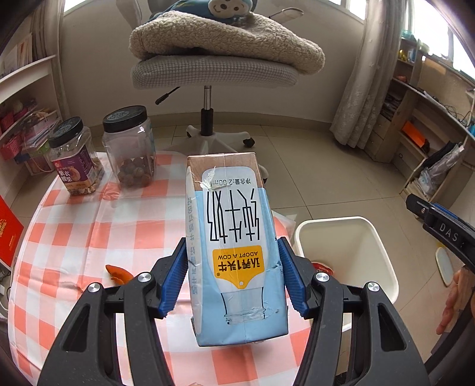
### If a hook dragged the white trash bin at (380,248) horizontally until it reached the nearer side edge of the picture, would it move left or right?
right

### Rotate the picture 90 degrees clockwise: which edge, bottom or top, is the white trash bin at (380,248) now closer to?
bottom

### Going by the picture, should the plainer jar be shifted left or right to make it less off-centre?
right

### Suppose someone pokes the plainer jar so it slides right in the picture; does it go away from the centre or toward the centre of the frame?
toward the centre

